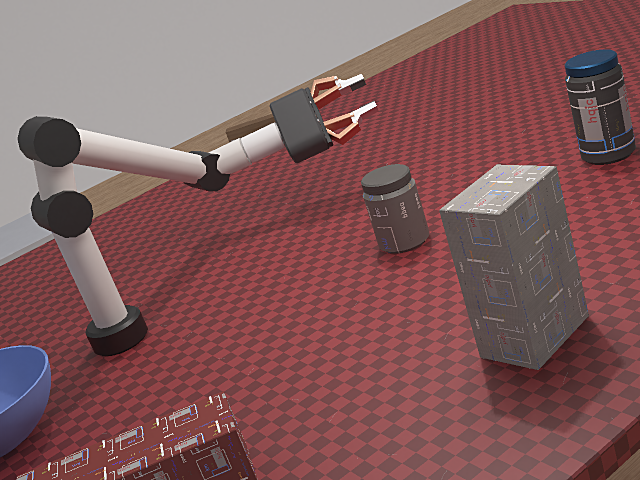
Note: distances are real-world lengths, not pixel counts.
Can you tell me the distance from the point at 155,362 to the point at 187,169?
1.054ft

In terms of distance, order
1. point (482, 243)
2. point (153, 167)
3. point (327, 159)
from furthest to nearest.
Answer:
point (327, 159)
point (153, 167)
point (482, 243)

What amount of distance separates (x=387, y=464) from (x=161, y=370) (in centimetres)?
37.9

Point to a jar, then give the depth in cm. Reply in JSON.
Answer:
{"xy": [600, 107], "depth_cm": 117.2}

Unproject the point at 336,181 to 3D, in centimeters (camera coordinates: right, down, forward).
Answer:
(2.7, -9.5, 147.4)

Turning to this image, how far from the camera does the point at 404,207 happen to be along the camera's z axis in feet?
3.707

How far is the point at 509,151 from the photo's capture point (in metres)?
1.360

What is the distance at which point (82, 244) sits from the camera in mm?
1105

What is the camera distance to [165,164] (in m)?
1.252

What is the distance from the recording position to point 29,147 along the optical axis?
105.9 centimetres

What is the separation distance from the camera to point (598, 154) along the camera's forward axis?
1203mm

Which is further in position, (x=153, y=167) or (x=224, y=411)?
(x=153, y=167)

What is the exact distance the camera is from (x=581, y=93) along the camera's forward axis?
1.174 m

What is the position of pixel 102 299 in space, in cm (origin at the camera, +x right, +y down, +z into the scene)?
(-27.2, 7.5, 113.1)

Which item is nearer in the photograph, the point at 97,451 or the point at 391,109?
the point at 97,451

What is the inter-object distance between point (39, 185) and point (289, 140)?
387 millimetres

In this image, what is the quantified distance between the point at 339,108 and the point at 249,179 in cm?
33.3

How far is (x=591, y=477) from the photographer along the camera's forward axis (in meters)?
0.721
